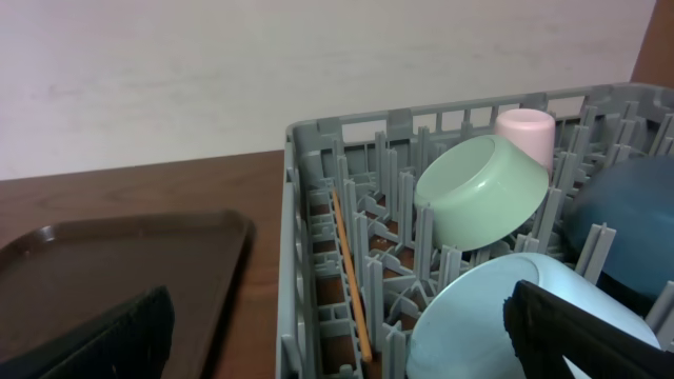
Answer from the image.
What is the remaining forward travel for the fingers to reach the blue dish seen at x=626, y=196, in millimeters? 153
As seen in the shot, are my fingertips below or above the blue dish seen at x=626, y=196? below
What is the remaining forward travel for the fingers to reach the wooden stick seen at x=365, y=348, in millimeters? 108
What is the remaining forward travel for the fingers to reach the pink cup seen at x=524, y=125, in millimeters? 276
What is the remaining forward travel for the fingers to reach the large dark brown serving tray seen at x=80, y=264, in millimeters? 257
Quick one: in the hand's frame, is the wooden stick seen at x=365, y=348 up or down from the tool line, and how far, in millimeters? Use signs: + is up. -142
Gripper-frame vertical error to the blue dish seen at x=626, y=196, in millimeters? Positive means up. -37
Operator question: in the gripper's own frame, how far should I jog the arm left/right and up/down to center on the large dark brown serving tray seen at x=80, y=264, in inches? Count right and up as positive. (-12.0, -7.1)
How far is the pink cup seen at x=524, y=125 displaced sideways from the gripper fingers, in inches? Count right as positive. 7.7
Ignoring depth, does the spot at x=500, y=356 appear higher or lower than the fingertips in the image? lower
